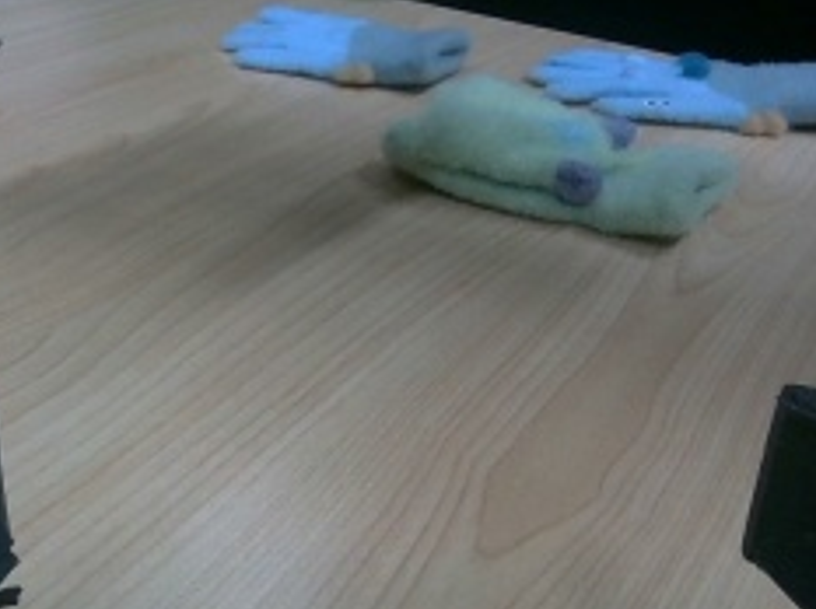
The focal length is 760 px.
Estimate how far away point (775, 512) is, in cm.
8.5
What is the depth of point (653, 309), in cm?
22.7
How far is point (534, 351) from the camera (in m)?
0.210
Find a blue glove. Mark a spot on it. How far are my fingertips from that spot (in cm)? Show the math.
Where the fingertips would meet: at (373, 425), depth ≈ 11.2 cm
Blue glove: at (348, 50), depth ≈ 37.1 cm
Forward = object depth - fingertip depth = 37.1 - 11.2 = 25.9 cm
Right of the fingertips ≈ 1.3 cm
Down from the fingertips ≈ -16.9 cm
Distance = √(forward² + right² + down²) = √(25.9² + 1.3² + (-16.9)²) = 31.0 cm
